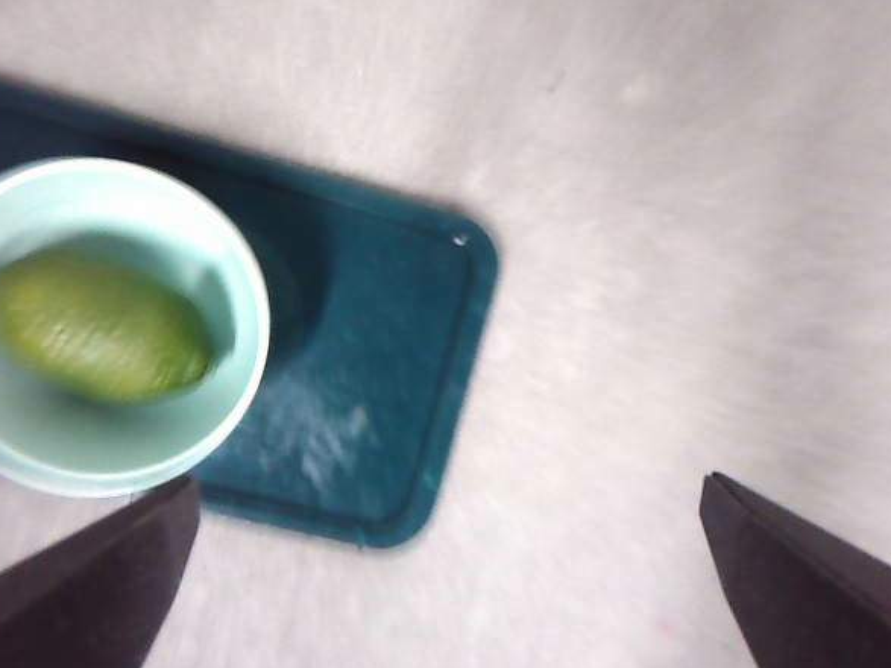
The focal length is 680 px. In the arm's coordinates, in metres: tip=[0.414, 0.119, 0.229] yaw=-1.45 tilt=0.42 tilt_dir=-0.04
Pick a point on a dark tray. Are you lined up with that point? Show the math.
Dark tray: at (381, 280)
Where the gripper would land: (418, 414)
Gap right in the picture ≈ -0.018 m
Gap up in the picture ≈ 0.062 m
Picture right, in the arm's axes = (cos(yaw), sin(yaw)) = (cos(-1.45), sin(-1.45)) = (0.121, -0.993)
Picture up, in the arm's axes = (-sin(yaw), cos(yaw)) = (0.993, 0.121)
Move = gap right · picture right + gap up · picture up = -0.018 · (0.121, -0.993) + 0.062 · (0.993, 0.121) = (0.059, 0.025) m
Target = tip + move = (0.414, 0.119) + (0.059, 0.025) = (0.473, 0.144) m
Distance to move = √(0.059² + 0.025²) = 0.064 m
Lined up (within 0.02 m)? 0.064 ≥ 0.02, so no
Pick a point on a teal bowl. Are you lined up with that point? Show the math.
Teal bowl: at (64, 444)
Where the gripper would land: (418, 414)
Gap right in the picture ≈ -0.137 m
Gap up in the picture ≈ -0.009 m
Picture right, in the arm's axes = (cos(yaw), sin(yaw)) = (cos(-1.45), sin(-1.45)) = (0.121, -0.993)
Picture up, in the arm's axes = (-sin(yaw), cos(yaw)) = (0.993, 0.121)
Move = gap right · picture right + gap up · picture up = -0.137 · (0.121, -0.993) + (-0.009) · (0.993, 0.121) = (-0.026, 0.135) m
Target = tip + move = (0.414, 0.119) + (-0.026, 0.135) = (0.388, 0.254) m
Distance to move = √((-0.026)² + 0.135²) = 0.137 m
Lined up (within 0.02 m)? 0.137 ≥ 0.02, so no
